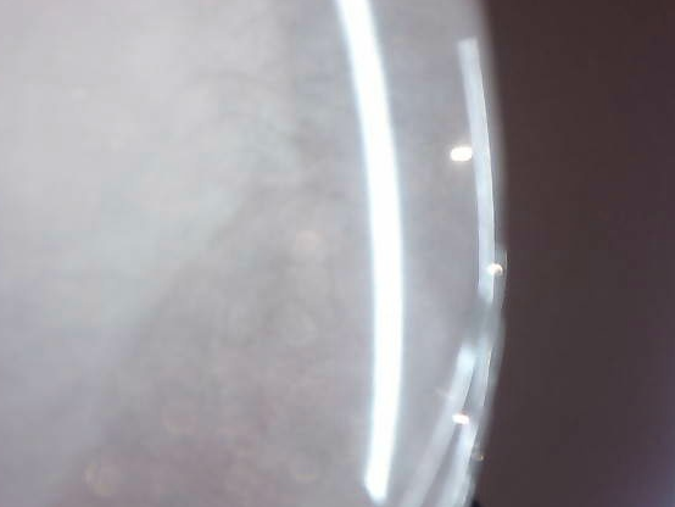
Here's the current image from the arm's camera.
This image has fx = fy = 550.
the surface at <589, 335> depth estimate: 15.4 inches
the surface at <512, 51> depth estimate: 14.3 inches
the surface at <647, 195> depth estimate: 14.0 inches
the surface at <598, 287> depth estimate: 15.0 inches
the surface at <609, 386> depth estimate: 15.6 inches
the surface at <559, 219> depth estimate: 14.9 inches
